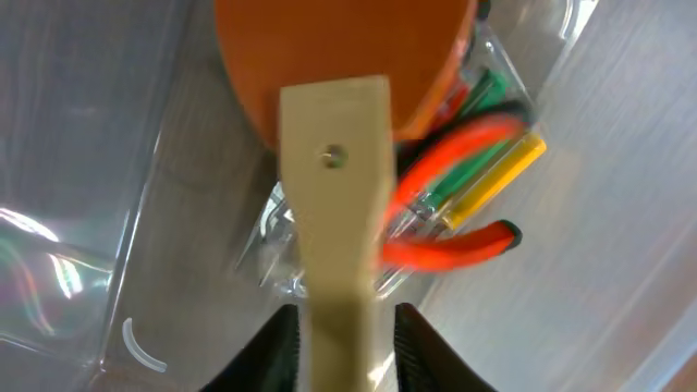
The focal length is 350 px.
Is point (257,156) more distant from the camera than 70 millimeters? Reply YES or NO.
YES
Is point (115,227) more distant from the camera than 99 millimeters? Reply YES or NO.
YES
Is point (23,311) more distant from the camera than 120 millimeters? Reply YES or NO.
YES
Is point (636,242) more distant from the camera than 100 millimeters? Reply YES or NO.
YES
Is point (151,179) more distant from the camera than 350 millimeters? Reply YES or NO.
NO
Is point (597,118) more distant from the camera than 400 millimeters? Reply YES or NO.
NO
